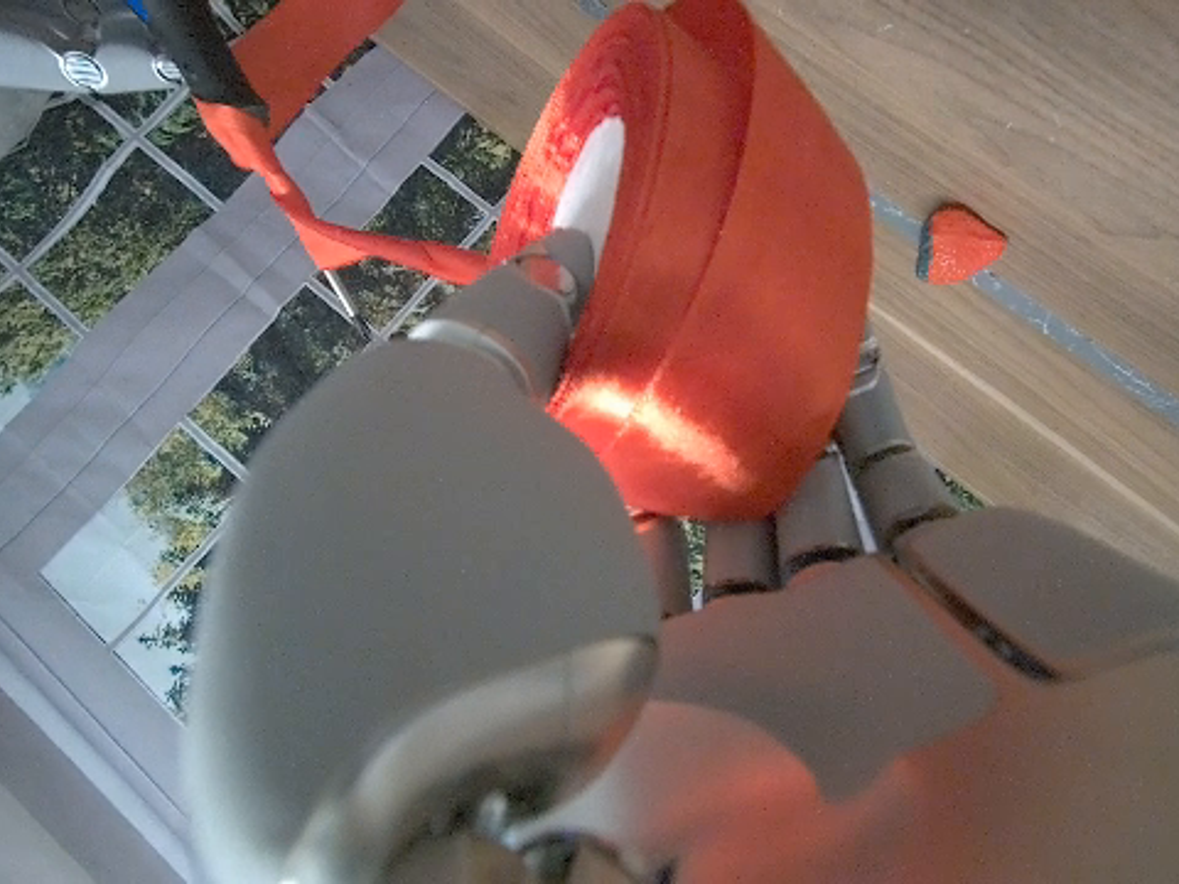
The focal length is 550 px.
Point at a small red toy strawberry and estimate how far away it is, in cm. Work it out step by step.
Pixel: (959, 244)
Edge pixels: (924, 228), (981, 271)
Span in pixels = sqrt((981 - 924)^2 + (271 - 228)^2) = 71 px
Real span ≈ 4.4 cm
Depth = focal length * real span / span in pixels = 550 * 4.4 / 71 = 34.1 cm
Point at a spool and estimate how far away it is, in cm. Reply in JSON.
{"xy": [696, 234], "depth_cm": 9.5}
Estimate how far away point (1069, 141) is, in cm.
28.2
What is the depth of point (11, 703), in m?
0.551
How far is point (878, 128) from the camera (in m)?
0.347
